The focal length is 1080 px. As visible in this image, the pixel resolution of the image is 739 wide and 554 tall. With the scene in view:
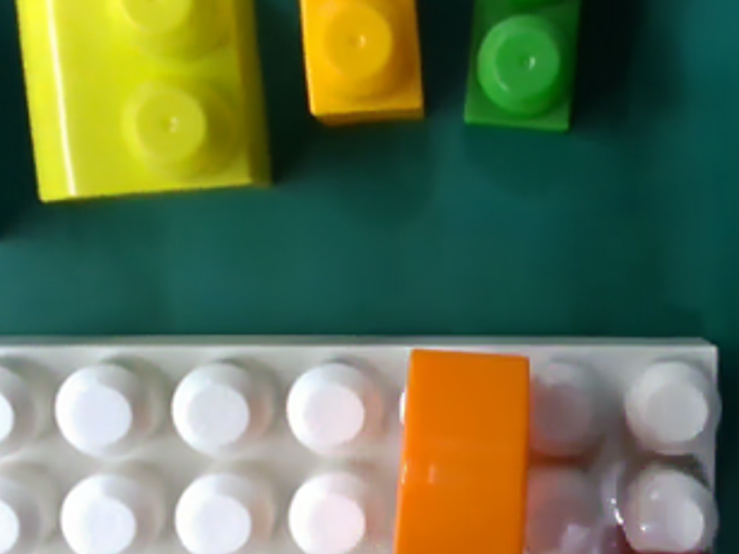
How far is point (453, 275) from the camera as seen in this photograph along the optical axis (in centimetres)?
34.0

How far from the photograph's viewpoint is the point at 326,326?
34.4cm

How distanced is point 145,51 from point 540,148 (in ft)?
0.394

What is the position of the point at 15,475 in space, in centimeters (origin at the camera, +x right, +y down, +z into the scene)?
(-10.1, 5.7, 32.0)

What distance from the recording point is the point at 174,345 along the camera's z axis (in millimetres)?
325

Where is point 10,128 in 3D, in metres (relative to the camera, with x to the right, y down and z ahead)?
(-0.109, -0.045, 0.346)

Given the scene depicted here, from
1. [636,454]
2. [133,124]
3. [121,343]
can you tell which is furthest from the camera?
[121,343]

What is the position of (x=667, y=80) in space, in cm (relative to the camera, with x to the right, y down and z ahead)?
(9.2, -6.1, 33.2)

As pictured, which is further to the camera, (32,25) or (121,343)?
(121,343)

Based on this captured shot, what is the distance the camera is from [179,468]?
1.048 ft

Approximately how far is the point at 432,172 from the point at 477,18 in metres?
0.049

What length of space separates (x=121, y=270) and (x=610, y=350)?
0.502 feet

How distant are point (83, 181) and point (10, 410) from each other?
6.7 cm

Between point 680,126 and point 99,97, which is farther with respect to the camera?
point 680,126

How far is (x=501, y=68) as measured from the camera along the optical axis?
298 mm

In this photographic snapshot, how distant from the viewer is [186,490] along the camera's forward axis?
1.023ft

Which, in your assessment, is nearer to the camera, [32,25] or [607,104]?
[32,25]

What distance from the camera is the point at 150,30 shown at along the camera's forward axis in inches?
11.15

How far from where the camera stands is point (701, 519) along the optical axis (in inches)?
11.63

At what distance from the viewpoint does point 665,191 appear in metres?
0.334

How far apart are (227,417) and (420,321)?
71 millimetres

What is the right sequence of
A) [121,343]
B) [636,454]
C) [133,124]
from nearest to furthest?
[133,124], [636,454], [121,343]
